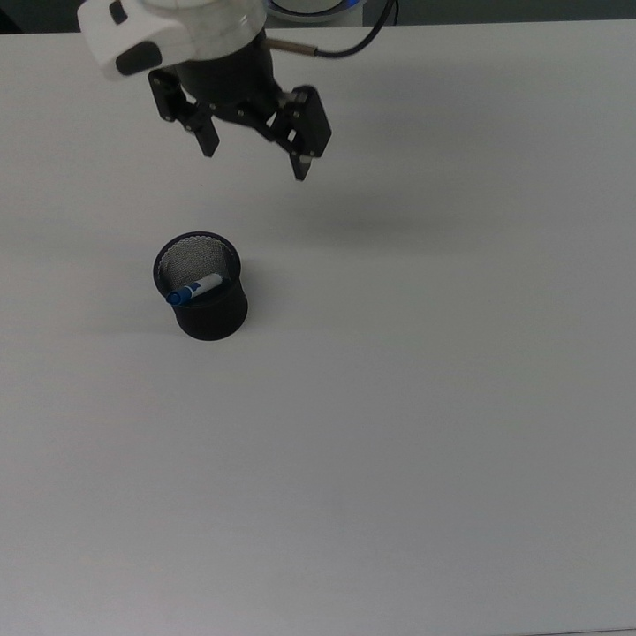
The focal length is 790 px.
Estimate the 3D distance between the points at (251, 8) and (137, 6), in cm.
7.6
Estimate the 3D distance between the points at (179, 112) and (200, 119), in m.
0.03
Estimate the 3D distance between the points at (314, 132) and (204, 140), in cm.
12.4
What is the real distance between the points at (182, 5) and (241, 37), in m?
0.05
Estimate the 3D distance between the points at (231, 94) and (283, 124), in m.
0.07
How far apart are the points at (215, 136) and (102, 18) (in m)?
0.20
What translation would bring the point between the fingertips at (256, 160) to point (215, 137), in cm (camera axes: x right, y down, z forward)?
-3.9, -2.2, 0.3
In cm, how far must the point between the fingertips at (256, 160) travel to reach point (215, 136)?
4.5
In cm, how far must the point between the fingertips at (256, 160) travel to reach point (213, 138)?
4.5
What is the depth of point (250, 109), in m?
0.64
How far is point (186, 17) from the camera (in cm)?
52.2
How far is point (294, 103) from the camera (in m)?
0.62
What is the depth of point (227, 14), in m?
0.53
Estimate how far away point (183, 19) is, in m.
0.52
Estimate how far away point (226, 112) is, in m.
0.66
